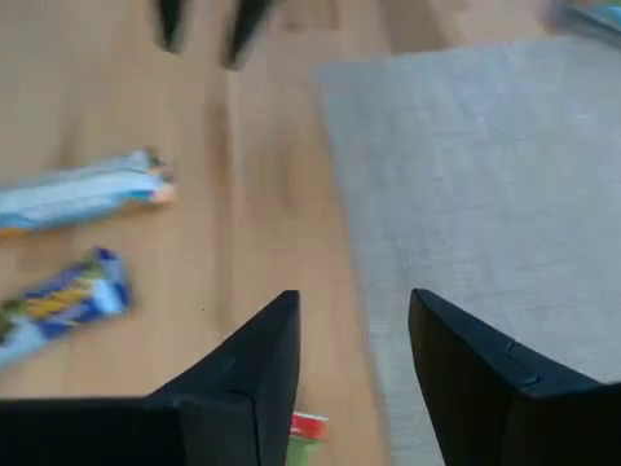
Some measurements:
farther from camera: point x=459, y=206 than point x=450, y=313? (Y/N)
Answer:
Y
Point x=246, y=115 is how far from the camera in cm? Just the number.
Answer:
28.6
What depth does the camera see point x=21, y=62 at in cm? Just the number.
Answer:
30.8
How much distance separates the camera from point x=581, y=233 in cm? Just the number.
Answer:
24.7
the depth at point x=419, y=223 in cm? Just the number.
Answer:
25.2
Need depth of point x=185, y=83 from the camera. (in cm) Just the number.
Answer:
29.9
